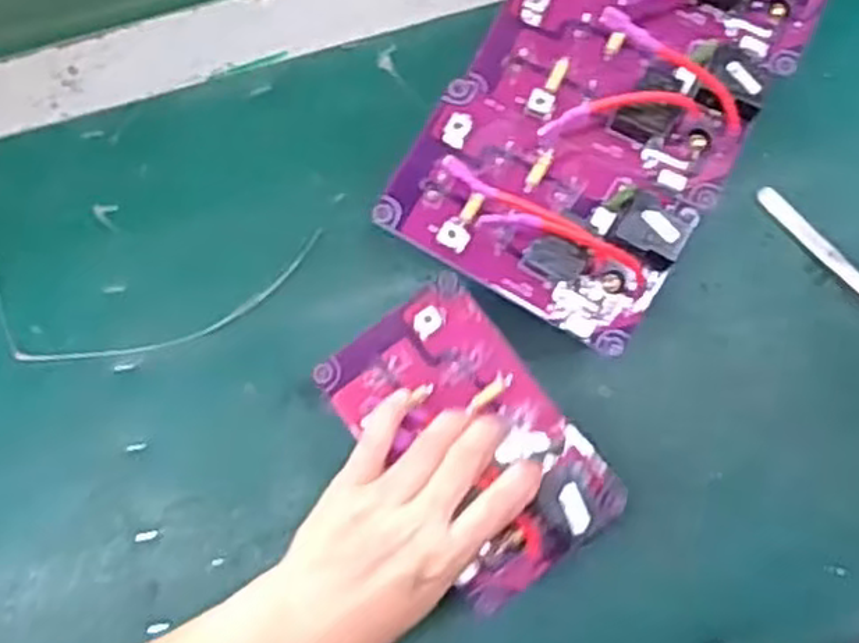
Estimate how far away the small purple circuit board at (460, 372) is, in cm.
42.9
